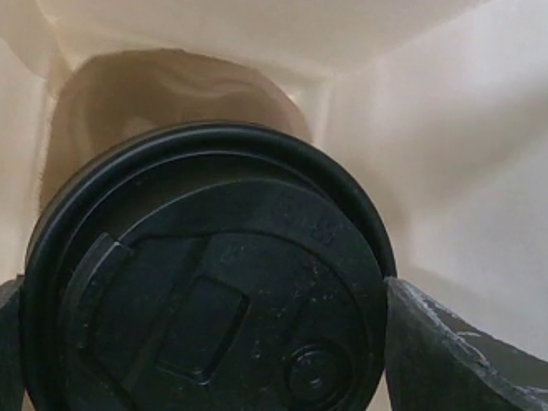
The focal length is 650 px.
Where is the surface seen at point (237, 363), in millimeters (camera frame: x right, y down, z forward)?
(-7, 31, 124)

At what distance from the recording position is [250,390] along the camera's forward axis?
0.413 ft

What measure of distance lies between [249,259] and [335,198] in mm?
27

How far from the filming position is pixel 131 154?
0.413ft

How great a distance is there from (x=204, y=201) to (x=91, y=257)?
23 millimetres

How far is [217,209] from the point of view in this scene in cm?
11.9

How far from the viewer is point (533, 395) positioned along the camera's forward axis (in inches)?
3.30

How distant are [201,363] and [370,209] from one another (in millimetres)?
48

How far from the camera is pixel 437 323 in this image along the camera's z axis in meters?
0.116

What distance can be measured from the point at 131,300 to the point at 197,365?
18 millimetres

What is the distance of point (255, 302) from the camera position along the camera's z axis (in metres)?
0.124

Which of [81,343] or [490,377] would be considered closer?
[490,377]

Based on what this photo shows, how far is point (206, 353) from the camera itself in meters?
0.122

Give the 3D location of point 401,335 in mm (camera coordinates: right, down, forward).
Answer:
(26, 27, 135)

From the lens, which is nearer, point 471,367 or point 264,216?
point 471,367

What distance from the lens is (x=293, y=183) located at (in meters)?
0.124

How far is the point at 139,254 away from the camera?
0.380 ft

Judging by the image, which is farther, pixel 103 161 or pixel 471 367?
pixel 103 161

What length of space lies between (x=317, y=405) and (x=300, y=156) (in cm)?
5.1

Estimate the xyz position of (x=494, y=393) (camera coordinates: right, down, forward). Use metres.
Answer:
(0.031, 0.026, 0.091)
